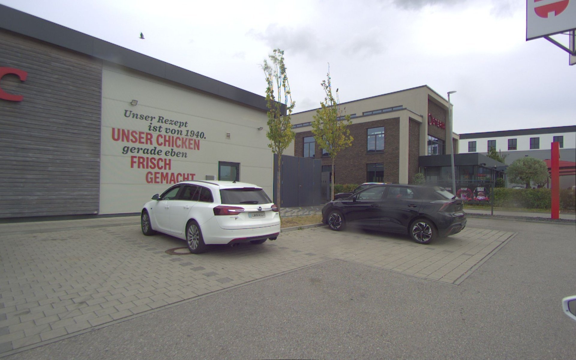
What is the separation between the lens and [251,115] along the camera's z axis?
1572cm

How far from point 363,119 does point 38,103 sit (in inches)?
845

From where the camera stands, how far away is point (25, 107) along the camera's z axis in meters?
9.08

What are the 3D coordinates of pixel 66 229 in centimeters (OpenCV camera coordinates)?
(-625, 127, 826)

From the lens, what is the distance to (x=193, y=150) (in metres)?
13.3

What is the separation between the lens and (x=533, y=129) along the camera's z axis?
6908 cm

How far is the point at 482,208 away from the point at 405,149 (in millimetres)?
7298

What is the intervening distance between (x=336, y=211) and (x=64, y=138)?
9272 mm

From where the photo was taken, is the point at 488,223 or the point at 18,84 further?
the point at 488,223

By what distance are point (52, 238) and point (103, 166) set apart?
434 centimetres

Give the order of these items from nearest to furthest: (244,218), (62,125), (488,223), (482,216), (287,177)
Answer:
(244,218), (62,125), (488,223), (482,216), (287,177)

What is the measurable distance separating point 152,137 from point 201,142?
2220mm

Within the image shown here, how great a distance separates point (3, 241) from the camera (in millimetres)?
6603

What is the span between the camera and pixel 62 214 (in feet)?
32.4

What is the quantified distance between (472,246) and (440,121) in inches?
1035

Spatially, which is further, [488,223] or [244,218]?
[488,223]

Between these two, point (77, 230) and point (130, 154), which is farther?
point (130, 154)

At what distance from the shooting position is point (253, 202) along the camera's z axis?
5.98m

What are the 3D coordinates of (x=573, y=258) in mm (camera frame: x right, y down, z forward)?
(5807, 1507, 6049)

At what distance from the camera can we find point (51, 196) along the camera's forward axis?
9598 mm

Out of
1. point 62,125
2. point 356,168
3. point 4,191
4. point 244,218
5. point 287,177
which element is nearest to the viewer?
point 244,218

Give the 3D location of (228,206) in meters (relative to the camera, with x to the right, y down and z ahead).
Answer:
(-1.19, 0.45, 5.74)

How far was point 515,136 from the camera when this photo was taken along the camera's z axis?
70.8 m
